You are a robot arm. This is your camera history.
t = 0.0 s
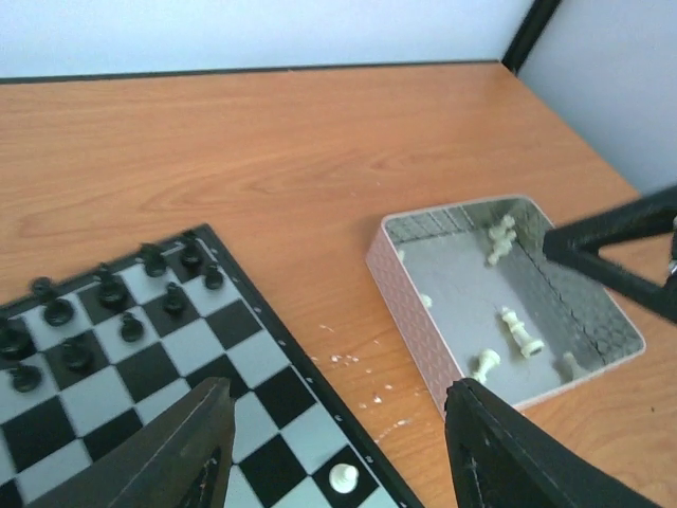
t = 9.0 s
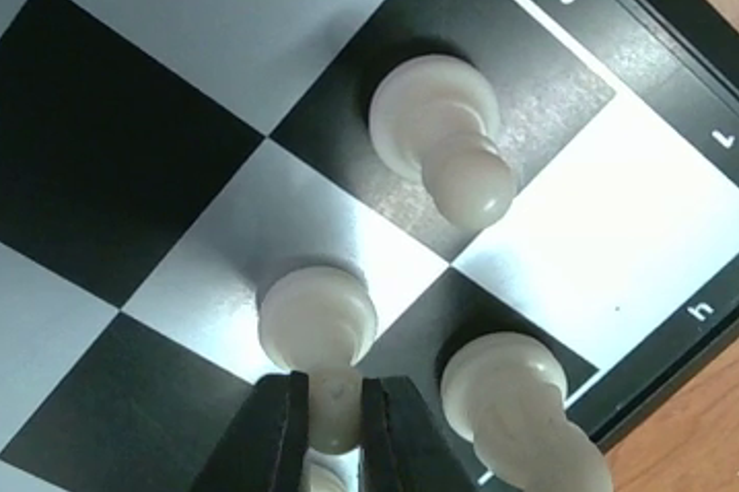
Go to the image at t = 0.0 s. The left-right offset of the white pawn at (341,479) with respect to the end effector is 0.1 cm to the right.
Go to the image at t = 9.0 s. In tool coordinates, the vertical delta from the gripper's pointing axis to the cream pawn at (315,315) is 0.7 cm up.
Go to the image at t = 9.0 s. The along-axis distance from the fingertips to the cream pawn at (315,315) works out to 1.1 cm.
